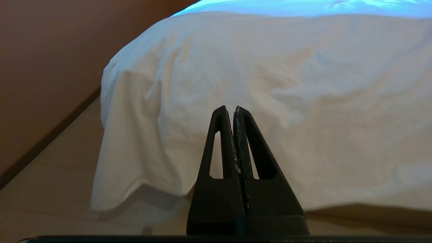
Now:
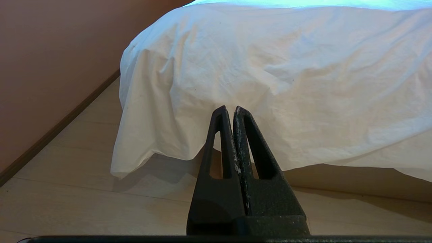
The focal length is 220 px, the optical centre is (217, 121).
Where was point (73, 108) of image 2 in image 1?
[59, 121]
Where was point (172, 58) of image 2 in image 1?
[159, 81]
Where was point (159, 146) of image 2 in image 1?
[148, 177]
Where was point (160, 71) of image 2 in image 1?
[145, 96]
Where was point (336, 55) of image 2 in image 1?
[360, 78]
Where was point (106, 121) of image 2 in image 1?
[95, 135]
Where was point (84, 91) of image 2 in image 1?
[72, 102]
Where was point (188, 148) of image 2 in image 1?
[180, 182]
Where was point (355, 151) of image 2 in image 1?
[381, 191]
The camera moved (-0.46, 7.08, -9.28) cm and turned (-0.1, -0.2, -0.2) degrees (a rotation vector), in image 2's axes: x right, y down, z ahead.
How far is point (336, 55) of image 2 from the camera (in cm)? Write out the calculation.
In image 1: (360, 78)
Lens distortion: small
Without the rotation = (360, 78) rotated by (0.1, 0.2, 0.2) degrees = (361, 78)
Parallax in x = 361 − 336 = 25 px
Pixels from centre = 361 − 217 = 144 px
Depth = (focal length × move right − pixels from centre × move ahead) / parallax = (220 × (-0.46) − 144 × (-9.28)) / 25 = (-101.2 − (-1336.32)) / 25 = 1235.12 / 25 = 49.4 cm
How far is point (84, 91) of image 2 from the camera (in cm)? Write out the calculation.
In image 1: (72, 102)
Lens distortion: small
Without the rotation = (72, 102) rotated by (0.1, 0.2, 0.2) degrees = (73, 101)
Parallax in x = 73 − 84 = -11 px
Pixels from centre = 73 − 217 = -144 px
Depth = (focal length × move right − pixels from centre × move ahead) / parallax = (220 × (-0.46) − (-144) × (-9.28)) / (-11) = (-101.2 − 1336.32) / (-11) = -1437.52 / (-11) = 130.7 cm
